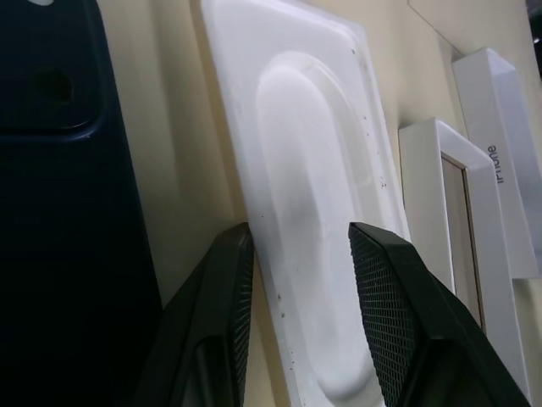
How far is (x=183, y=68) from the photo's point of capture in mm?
101

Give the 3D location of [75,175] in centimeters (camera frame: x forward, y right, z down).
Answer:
(7.3, -4.3, -0.7)

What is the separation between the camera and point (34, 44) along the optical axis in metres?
0.070

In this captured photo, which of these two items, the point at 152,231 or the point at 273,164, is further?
the point at 273,164

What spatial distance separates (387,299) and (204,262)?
4.5 centimetres

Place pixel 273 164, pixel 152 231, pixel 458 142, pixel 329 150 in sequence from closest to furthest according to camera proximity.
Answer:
pixel 152 231, pixel 273 164, pixel 329 150, pixel 458 142

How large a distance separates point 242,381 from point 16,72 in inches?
3.23

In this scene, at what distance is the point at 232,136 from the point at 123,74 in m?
0.036

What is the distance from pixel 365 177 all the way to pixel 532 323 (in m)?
0.263

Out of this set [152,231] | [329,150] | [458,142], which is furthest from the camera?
[458,142]

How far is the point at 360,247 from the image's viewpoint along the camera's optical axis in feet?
0.307

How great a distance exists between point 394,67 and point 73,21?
17.4 cm

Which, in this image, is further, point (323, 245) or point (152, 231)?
point (323, 245)

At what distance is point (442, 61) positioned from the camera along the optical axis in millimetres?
264

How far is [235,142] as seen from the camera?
107 mm

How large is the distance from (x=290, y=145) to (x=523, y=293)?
0.293 metres

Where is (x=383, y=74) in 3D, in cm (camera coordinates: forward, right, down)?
(18.3, 6.2, -7.2)

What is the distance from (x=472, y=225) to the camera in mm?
237

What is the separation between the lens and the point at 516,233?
25.8 centimetres

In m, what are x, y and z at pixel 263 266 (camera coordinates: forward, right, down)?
(0.099, -0.002, 0.018)

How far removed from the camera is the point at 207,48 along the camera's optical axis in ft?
0.352

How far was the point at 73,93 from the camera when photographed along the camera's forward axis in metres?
0.073

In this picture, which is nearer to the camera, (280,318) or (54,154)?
(54,154)
